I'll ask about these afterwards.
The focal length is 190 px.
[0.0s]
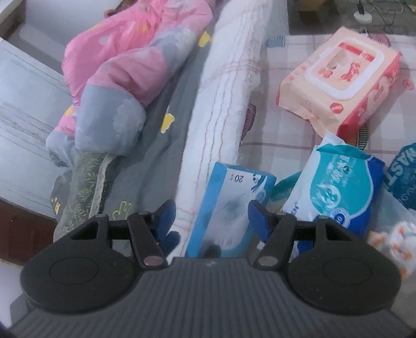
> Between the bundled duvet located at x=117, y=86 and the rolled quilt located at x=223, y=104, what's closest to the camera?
rolled quilt
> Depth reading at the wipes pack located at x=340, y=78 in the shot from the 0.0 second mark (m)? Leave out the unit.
0.179
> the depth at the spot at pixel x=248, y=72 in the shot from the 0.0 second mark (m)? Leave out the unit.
0.285
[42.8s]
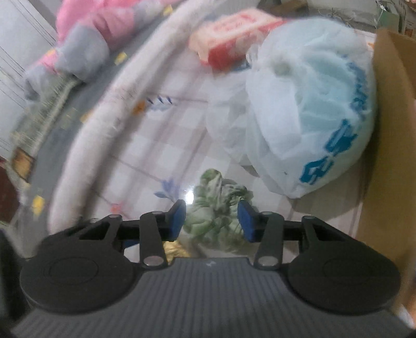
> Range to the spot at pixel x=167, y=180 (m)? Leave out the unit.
0.272
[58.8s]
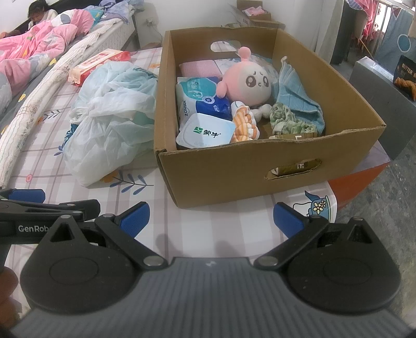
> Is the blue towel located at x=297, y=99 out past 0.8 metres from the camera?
no
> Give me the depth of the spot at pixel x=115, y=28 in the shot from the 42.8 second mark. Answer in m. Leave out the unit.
0.454
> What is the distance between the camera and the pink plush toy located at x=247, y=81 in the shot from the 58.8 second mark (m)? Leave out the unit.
0.301
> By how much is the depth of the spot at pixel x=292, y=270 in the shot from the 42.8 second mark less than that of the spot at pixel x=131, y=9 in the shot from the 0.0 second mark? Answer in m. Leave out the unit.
0.628
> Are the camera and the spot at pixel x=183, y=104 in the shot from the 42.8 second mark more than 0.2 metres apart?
yes
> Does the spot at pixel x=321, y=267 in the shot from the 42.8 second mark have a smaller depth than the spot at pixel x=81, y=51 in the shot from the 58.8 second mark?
yes
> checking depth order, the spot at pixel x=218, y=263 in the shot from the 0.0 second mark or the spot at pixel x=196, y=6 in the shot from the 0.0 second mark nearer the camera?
spot at pixel x=218, y=263 in the shot from the 0.0 second mark
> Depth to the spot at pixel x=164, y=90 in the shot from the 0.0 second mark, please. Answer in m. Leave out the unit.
0.467
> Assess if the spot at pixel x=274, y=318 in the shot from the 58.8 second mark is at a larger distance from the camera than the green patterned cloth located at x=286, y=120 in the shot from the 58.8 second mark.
no
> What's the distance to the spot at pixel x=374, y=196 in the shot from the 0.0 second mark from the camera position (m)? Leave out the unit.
0.131
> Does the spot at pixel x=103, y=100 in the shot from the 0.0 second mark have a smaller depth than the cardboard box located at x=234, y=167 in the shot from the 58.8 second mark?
no
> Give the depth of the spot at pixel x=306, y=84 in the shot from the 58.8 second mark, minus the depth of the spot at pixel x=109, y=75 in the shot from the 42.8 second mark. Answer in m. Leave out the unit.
-0.094
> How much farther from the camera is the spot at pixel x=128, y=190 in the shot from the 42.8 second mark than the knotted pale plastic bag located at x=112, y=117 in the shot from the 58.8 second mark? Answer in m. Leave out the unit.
0.053
